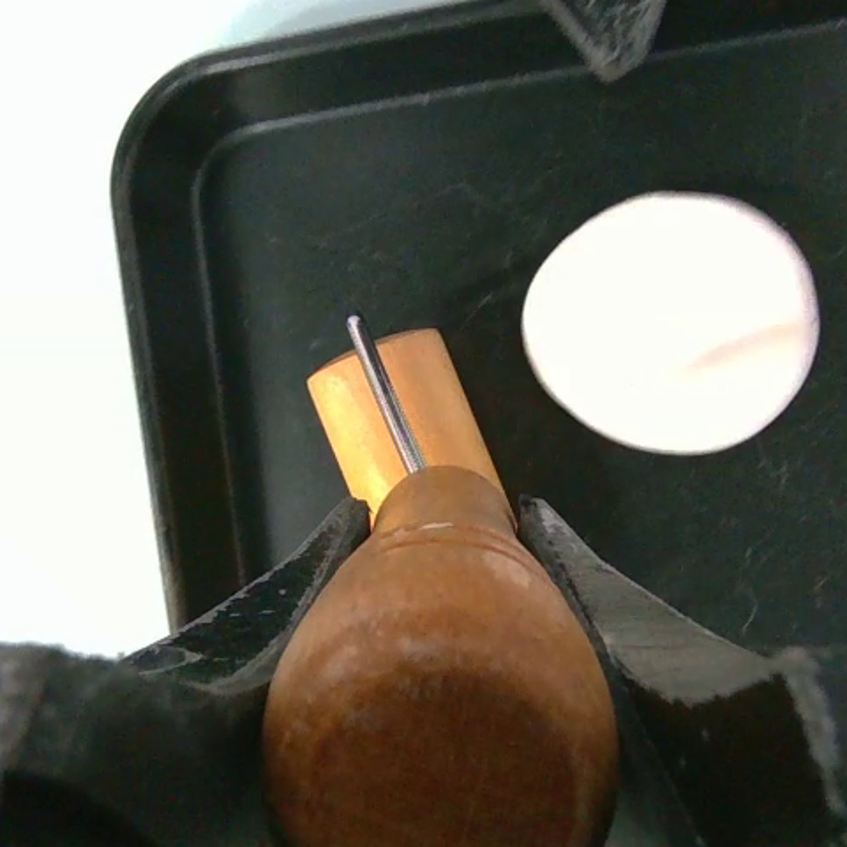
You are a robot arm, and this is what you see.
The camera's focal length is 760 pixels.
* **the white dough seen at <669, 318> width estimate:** 8 centimetres
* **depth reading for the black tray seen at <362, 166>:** 23 centimetres
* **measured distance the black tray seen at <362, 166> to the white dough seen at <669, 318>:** 10 centimetres
